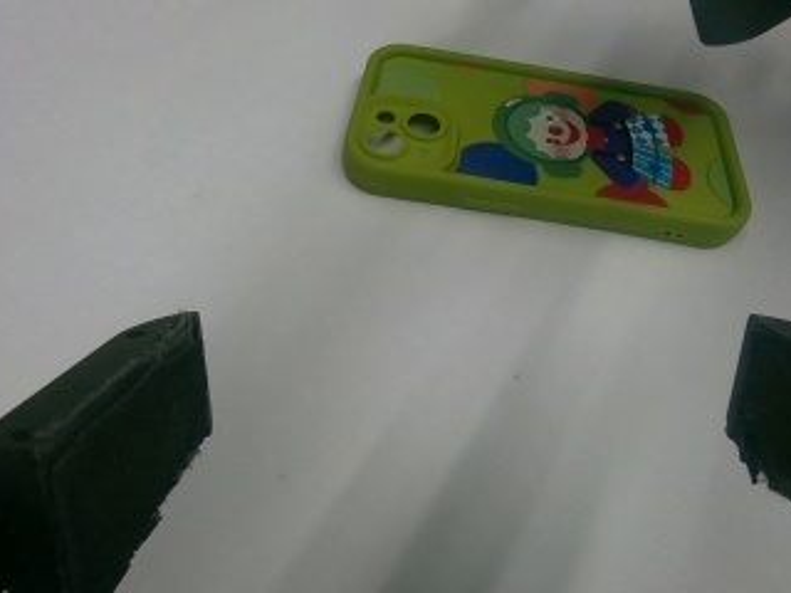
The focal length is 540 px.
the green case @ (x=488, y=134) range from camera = 20.3 centimetres
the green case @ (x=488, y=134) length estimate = 14.9 centimetres
